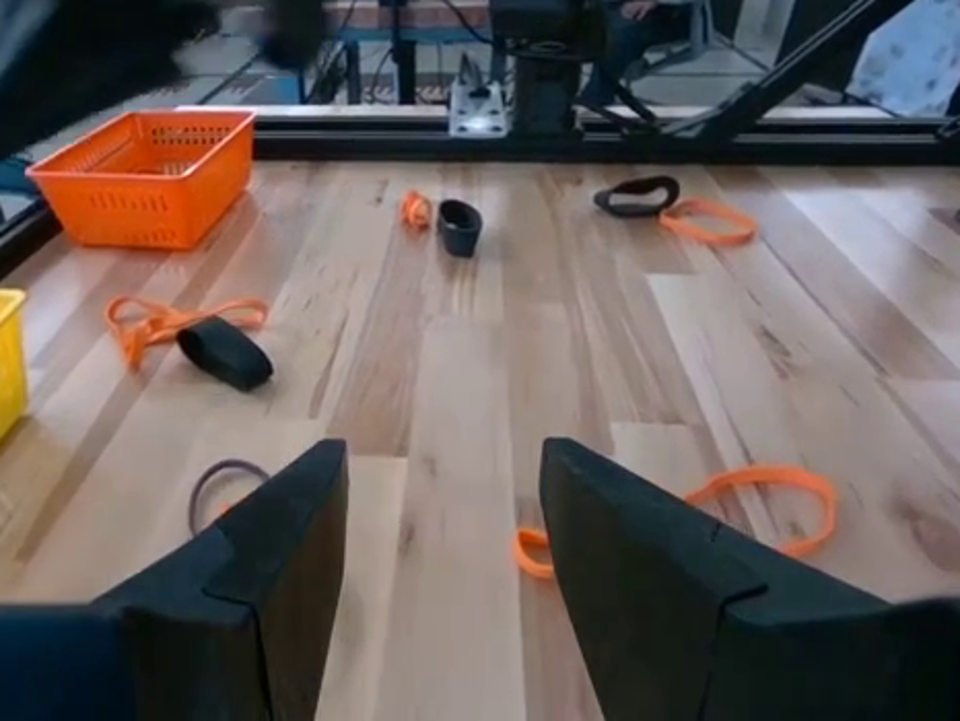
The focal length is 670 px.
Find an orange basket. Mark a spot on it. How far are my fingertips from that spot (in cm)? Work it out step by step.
Where the fingertips would meet: at (453, 472), depth ≈ 11.0 cm
Orange basket: at (147, 182), depth ≈ 42.5 cm
Ahead = object depth − fingertip depth = 42.5 − 11.0 = 31.5 cm
Right of the fingertips ≈ -16.6 cm
Down from the fingertips ≈ -13.0 cm
Distance = √(ahead² + right² + down²) = √(31.5² + (-16.6)² + (-13.0)²) = 37.9 cm
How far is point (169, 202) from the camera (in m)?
0.433
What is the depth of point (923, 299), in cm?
37.9
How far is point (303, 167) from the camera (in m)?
0.588
